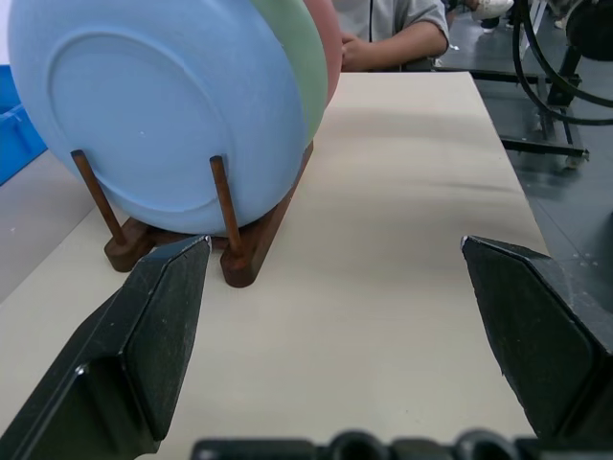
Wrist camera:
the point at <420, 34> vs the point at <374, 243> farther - the point at <420, 34>
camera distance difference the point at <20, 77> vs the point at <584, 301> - 16.1 cm
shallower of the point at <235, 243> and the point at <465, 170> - the point at <235, 243>
